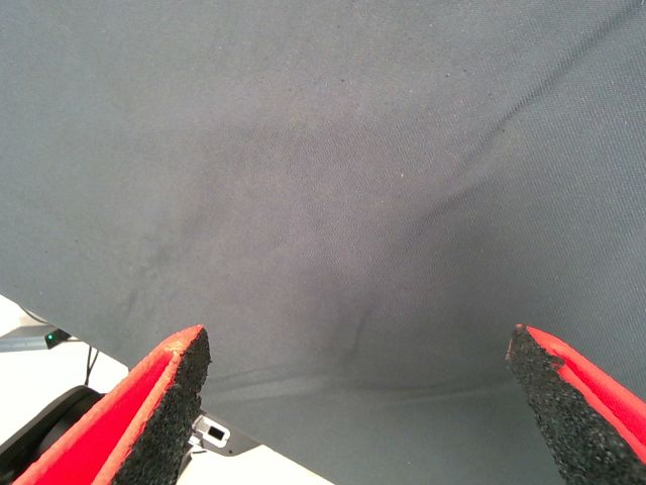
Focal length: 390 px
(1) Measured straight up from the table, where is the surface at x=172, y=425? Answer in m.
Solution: Its height is 0.122 m.
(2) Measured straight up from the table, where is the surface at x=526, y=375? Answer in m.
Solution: It's 0.096 m up.
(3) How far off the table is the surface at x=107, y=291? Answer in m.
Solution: Its height is 0.000 m.
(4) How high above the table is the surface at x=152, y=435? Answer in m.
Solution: Its height is 0.129 m.
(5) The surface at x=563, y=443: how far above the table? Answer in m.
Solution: It's 0.111 m up.
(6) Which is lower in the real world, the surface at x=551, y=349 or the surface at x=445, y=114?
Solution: It's the surface at x=445, y=114.
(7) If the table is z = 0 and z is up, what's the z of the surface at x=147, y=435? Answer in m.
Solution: Its height is 0.130 m.
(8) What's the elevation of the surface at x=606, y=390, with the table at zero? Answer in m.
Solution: It's 0.112 m up.
